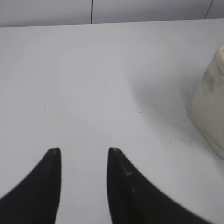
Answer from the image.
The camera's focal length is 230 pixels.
Distance from the fingertips to the bag at (214, 110): 33.2 cm.
